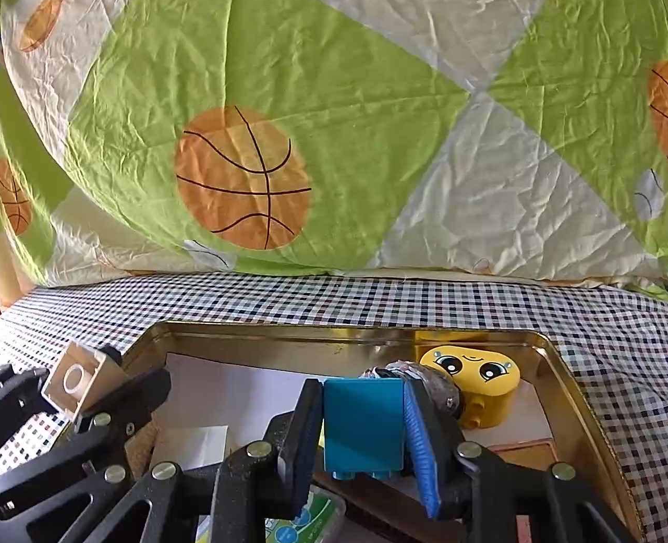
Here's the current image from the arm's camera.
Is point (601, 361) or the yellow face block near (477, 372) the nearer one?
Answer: The yellow face block near (477, 372)
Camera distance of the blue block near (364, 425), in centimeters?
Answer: 10.6cm
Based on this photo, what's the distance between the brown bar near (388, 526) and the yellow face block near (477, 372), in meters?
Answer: 0.103m
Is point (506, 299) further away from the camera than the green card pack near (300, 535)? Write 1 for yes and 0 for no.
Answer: 1
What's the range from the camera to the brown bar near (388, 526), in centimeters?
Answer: 10.6cm
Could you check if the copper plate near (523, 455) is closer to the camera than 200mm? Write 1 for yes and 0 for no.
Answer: 1
